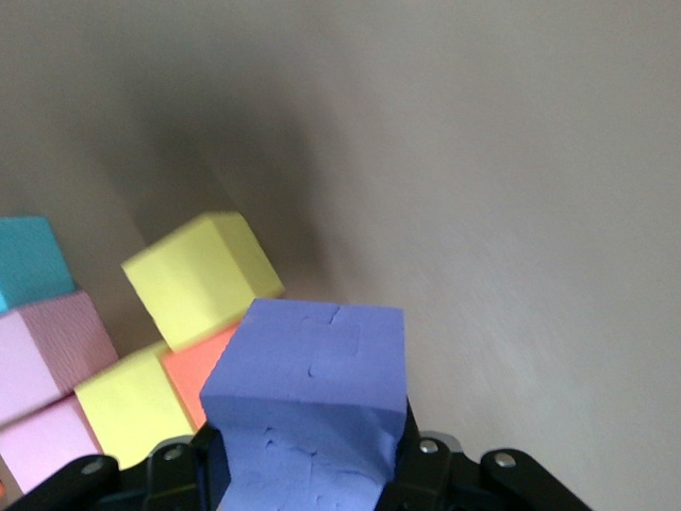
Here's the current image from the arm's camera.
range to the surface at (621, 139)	0.265 m
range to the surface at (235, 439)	0.126 m
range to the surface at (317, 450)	0.123 m
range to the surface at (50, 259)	0.293 m
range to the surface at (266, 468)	0.128 m
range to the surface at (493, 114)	0.270 m
